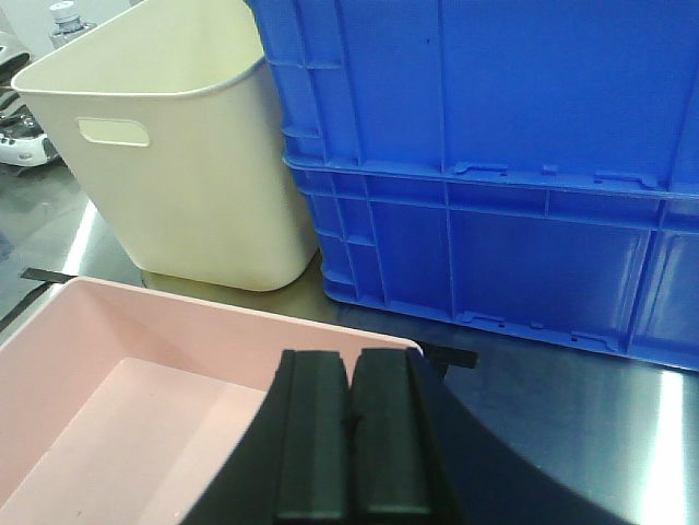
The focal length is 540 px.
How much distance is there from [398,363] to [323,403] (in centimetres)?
2.2

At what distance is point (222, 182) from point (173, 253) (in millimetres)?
143

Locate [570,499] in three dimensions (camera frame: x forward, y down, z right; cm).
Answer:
(6.7, 3.2, 2.7)

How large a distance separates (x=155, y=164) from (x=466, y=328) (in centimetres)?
30.9

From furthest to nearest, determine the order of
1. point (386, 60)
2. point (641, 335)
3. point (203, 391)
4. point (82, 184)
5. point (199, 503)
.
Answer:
point (82, 184), point (203, 391), point (641, 335), point (386, 60), point (199, 503)

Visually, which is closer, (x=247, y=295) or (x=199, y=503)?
(x=199, y=503)

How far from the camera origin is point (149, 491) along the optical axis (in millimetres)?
412

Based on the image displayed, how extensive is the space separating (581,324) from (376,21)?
0.937ft

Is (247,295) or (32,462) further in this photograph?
(247,295)

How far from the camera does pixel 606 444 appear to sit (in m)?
0.388

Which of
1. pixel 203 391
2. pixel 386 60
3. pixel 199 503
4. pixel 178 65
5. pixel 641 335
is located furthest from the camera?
pixel 178 65

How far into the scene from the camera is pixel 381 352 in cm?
11.5

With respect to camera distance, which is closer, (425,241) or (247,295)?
(425,241)

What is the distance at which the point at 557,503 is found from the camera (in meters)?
0.066

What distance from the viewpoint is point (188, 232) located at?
20.77 inches

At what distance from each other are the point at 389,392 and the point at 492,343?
394mm

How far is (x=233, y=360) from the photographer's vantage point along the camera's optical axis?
0.452 meters

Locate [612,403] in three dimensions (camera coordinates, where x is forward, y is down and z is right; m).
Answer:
(0.411, 0.120, 0.198)

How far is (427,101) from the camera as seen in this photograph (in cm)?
35.7

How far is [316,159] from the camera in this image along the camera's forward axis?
0.426 meters

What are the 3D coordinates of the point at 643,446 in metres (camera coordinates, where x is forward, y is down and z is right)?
(0.382, 0.142, 0.206)

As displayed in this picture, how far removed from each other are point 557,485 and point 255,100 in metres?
0.398

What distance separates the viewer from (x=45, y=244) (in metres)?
0.701
